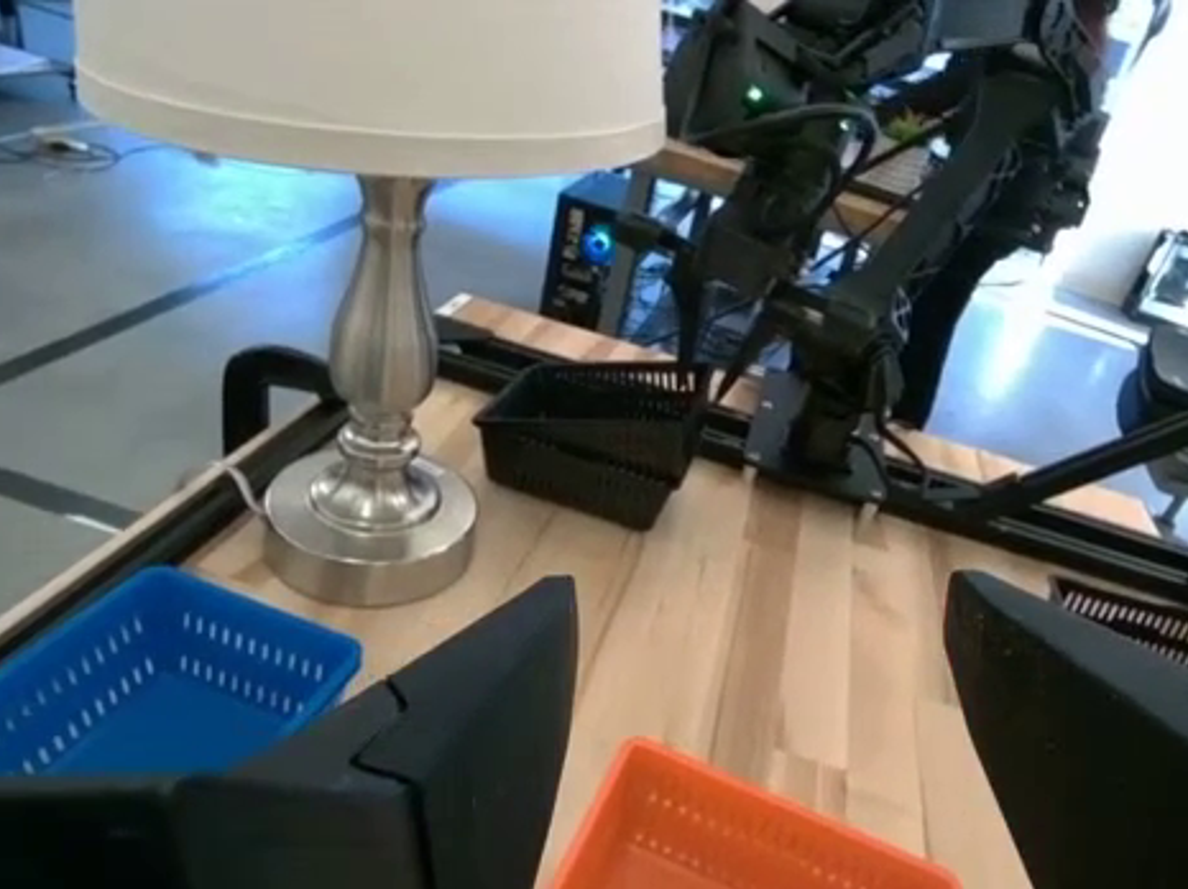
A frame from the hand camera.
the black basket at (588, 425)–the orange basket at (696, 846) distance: 31cm
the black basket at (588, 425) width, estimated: 16cm
